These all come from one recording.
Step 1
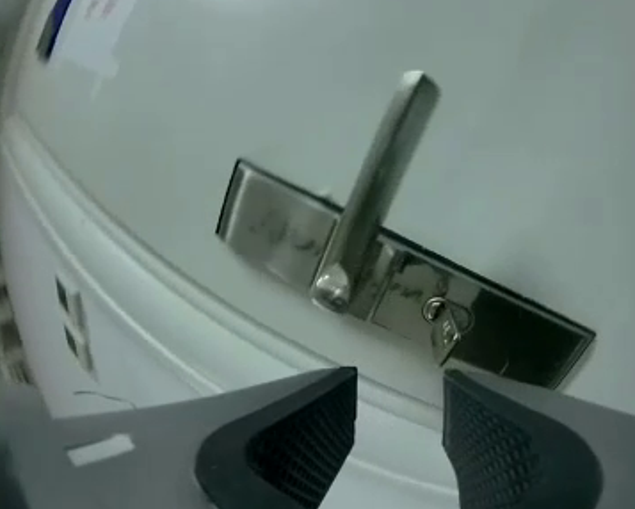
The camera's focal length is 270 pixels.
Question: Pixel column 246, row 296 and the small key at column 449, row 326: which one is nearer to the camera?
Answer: The small key at column 449, row 326

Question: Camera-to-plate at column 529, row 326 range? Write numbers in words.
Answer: One hundred fifty-two millimetres

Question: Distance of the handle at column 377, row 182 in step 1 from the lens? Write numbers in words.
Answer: One hundred twenty-two millimetres

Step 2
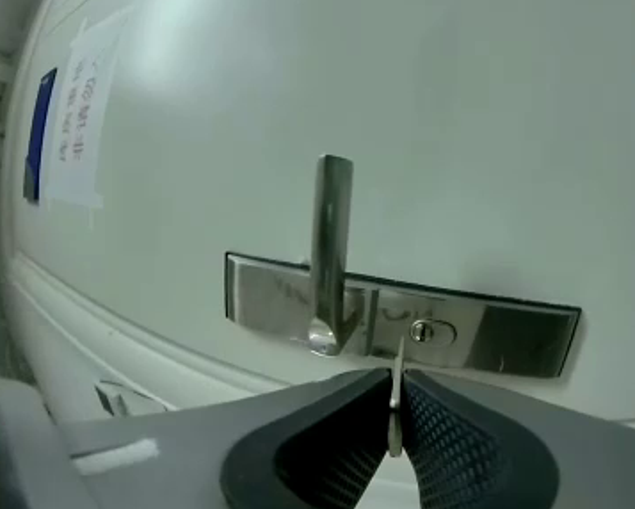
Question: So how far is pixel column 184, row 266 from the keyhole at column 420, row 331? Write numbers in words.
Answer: Two hundred fifty-four millimetres

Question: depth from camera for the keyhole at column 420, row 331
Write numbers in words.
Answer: Two hundred two millimetres

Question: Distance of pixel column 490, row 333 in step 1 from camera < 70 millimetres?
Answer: No

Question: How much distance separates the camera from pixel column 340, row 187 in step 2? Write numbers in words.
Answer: One hundred sixty millimetres

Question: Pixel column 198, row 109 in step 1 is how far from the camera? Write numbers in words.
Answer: Two hundred twenty-nine millimetres

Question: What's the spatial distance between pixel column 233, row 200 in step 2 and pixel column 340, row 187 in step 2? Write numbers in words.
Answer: One hundred thirty-eight millimetres

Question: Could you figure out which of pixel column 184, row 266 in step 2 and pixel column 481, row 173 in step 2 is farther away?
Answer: Pixel column 184, row 266 in step 2

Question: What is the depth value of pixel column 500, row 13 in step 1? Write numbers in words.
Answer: One hundred seventeen millimetres

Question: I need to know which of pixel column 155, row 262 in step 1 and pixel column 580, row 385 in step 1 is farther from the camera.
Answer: Pixel column 155, row 262 in step 1

